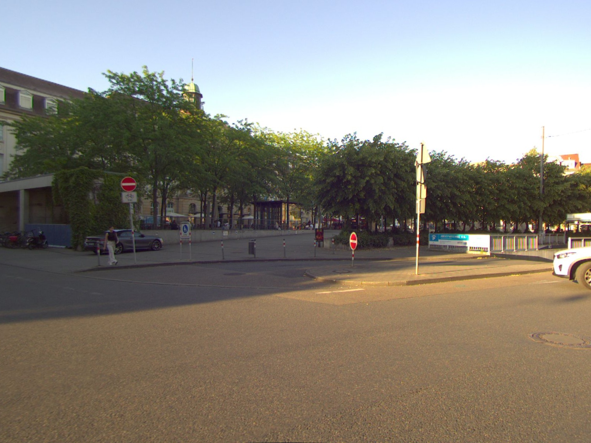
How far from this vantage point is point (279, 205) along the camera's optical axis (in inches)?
2329

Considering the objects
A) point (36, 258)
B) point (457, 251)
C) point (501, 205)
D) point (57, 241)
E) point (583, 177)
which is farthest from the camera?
point (583, 177)

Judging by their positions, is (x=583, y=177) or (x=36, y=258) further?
(x=583, y=177)

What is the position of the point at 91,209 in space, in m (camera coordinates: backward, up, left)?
(-23.16, 0.74, 13.18)

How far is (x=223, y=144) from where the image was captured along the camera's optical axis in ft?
122

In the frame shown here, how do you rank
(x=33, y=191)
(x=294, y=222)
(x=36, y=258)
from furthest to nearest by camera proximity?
(x=294, y=222)
(x=33, y=191)
(x=36, y=258)

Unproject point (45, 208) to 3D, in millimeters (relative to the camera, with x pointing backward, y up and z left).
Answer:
(-29566, 1029, 20627)

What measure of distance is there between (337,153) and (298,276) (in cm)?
1371

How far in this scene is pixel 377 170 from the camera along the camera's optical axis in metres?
22.7

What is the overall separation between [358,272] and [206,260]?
25.9 feet

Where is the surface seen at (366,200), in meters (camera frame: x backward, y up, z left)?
(-22.82, 1.25, -4.42)

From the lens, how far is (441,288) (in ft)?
30.8

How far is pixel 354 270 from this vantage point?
12193 mm

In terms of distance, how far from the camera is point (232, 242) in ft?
90.4

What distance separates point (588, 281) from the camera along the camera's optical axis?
385 inches

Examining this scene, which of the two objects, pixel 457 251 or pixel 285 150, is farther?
pixel 285 150

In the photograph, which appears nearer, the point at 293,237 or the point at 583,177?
the point at 293,237

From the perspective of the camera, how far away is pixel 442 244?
23226mm

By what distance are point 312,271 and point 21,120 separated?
4201cm

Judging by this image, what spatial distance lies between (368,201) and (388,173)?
2.89m

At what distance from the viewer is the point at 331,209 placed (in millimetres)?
22667

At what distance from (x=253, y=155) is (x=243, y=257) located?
21.1 m

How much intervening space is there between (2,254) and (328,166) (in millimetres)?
19022
